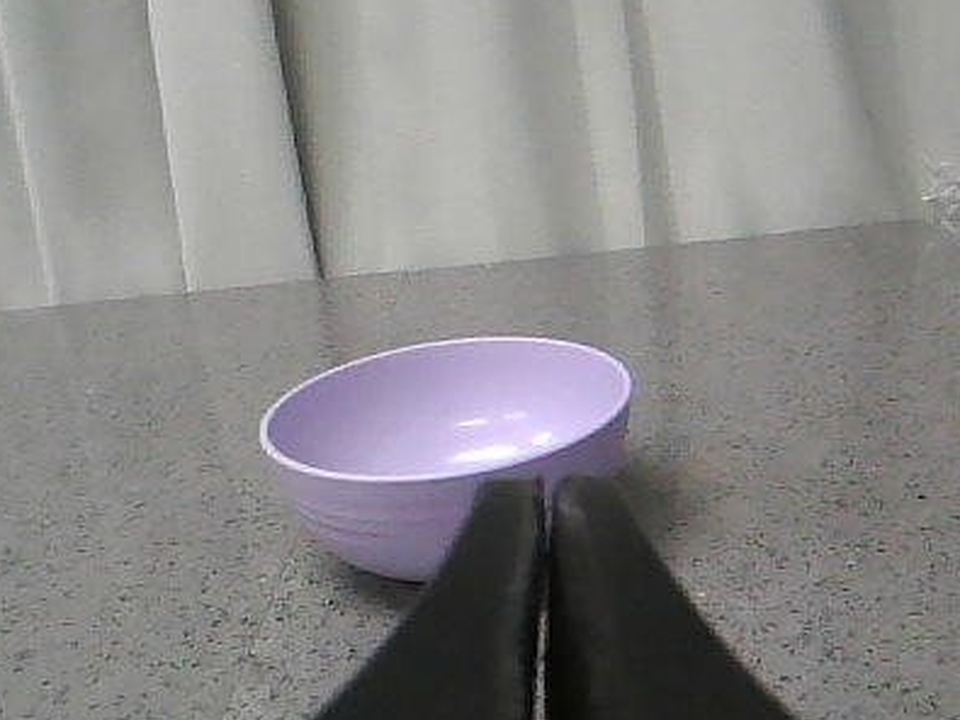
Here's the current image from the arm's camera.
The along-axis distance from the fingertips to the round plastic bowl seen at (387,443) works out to 32 cm.
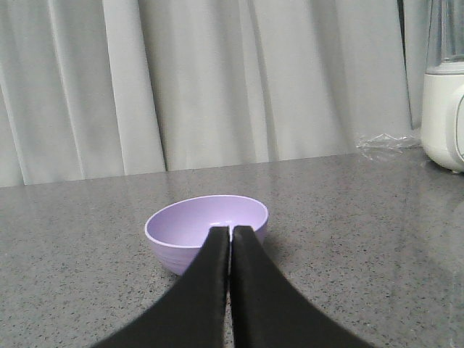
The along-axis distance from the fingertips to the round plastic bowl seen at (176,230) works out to 27 cm.
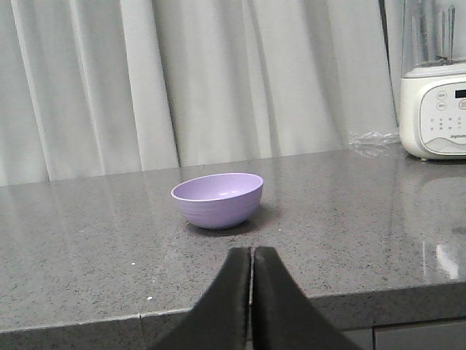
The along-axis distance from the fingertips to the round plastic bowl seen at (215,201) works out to 36 cm.
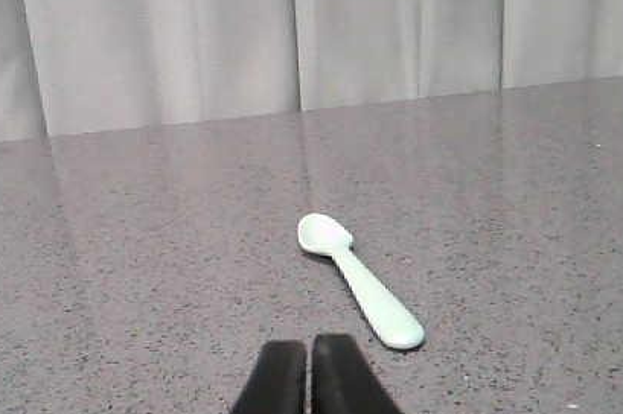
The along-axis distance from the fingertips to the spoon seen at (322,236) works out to 33 cm.
